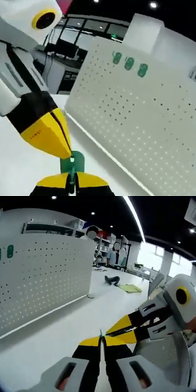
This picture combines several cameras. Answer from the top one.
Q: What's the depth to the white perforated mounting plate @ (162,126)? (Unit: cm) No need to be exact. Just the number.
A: 35
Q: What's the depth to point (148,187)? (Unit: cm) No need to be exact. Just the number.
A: 35
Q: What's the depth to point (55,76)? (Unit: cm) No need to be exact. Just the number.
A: 233
